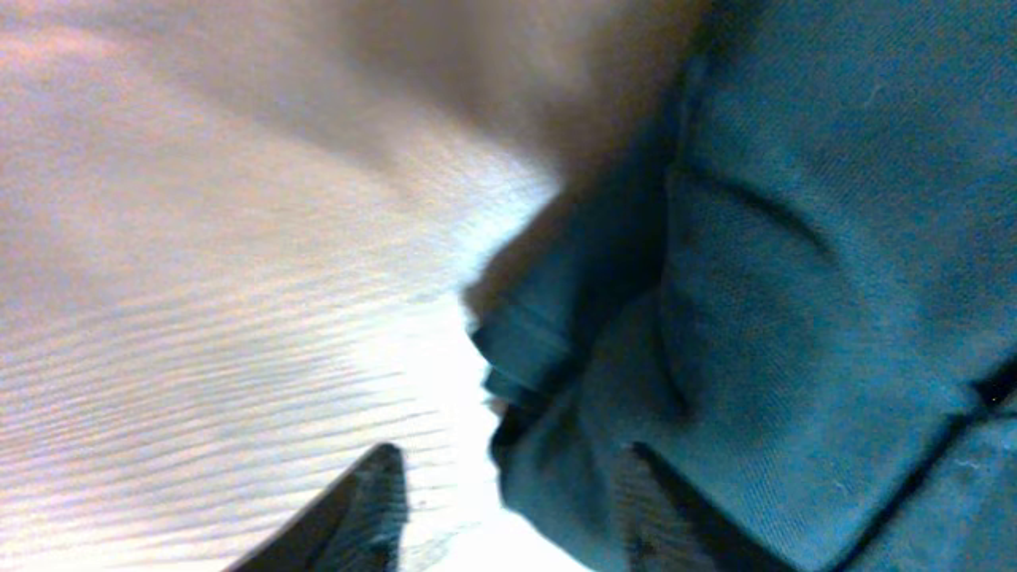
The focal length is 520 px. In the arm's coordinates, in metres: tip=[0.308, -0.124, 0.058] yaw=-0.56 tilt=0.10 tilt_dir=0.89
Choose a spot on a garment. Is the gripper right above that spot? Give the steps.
Garment: pixel (757, 320)
Spot straight below the gripper: (506, 317)
Gap right in the image ≈ 0.058 m
Gap up in the image ≈ 0.016 m
Image right, in the arm's axes = (cos(yaw), sin(yaw)) = (cos(-0.56), sin(-0.56)) = (0.847, -0.531)
Image up, in the arm's axes = (-sin(yaw), cos(yaw)) = (0.531, 0.847)
Move = gap right · image right + gap up · image up = 0.058 · (0.847, -0.531) + 0.016 · (0.531, 0.847) = (0.058, -0.017) m
Target = tip + move = (0.308, -0.124) + (0.058, -0.017) = (0.366, -0.141) m
Length of the move = √(0.058² + (-0.017)²) = 0.060 m
Lined up (within 0.02 m)? 0.060 ≥ 0.02, so no
